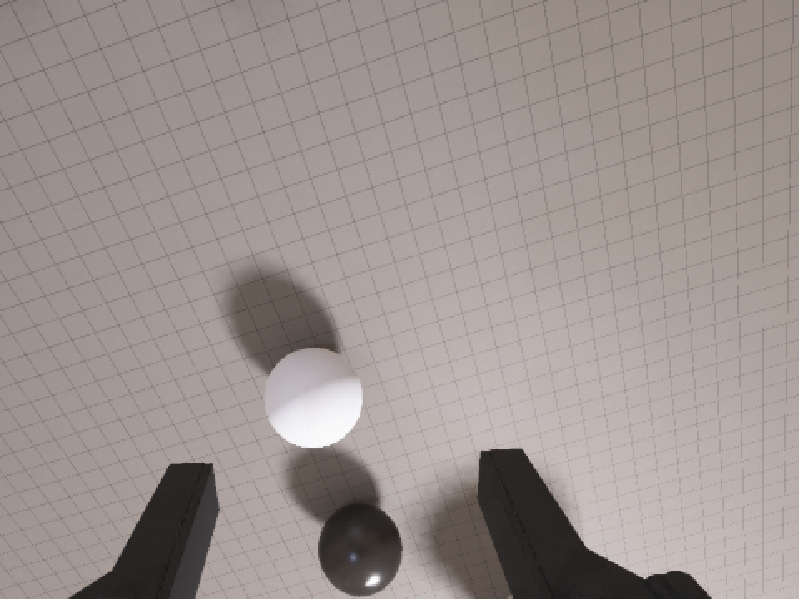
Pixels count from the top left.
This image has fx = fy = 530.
Projected onto the approach axis, the distance from the fingertips to the ball located at (360, 549) comes to 76 mm.
Projected onto the approach axis, the distance from the fingertips to the ball located at (313, 396) comes to 69 mm.
Projected onto the approach axis, the distance from the fingertips to the spot at pixel (49, 468) comes to 105 mm.
Projected onto the approach axis, the distance from the fingertips to the spot at pixel (398, 315) comes to 106 mm.
The side-to-side move that centers the gripper on the ball located at (360, 549) is 8 mm to the right.
The lateral shift required before the jaws line up with the ball located at (313, 396) is 11 mm to the left.
The lateral shift required before the jaws line up with the spot at pixel (398, 315) is 24 mm to the right.
